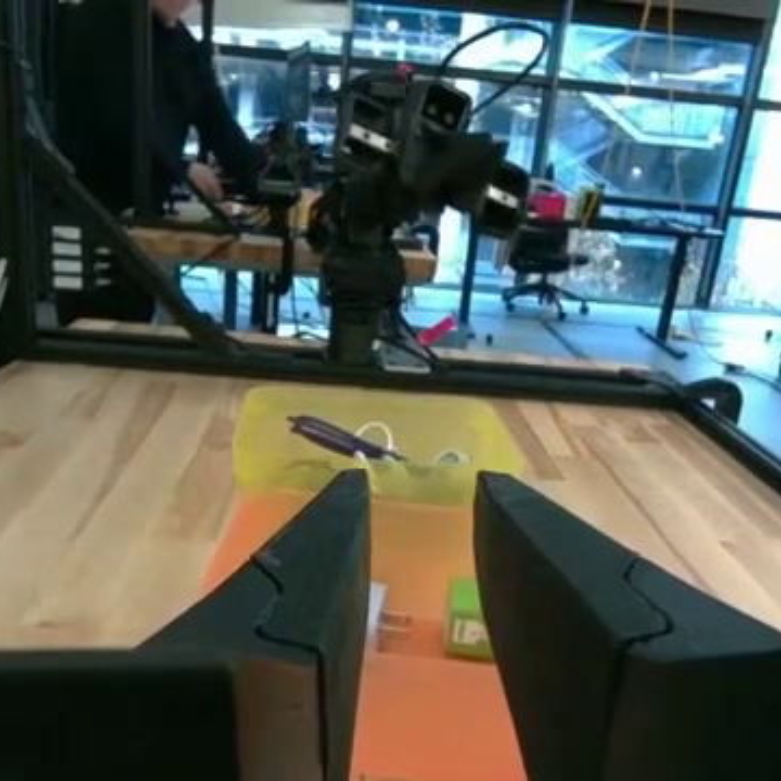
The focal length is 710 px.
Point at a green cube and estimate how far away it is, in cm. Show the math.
Location: (465, 628)
Edge pixels: (468, 580), (468, 656)
Span in the image = 656 − 580 = 76 px
Real span ≈ 3.8 cm
Distance = focal length × real span ÷ span in the image = 710 × 3.8 ÷ 76 = 35.5 cm
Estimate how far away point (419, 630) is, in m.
0.385
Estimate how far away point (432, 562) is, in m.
0.450
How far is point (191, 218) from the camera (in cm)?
198.2
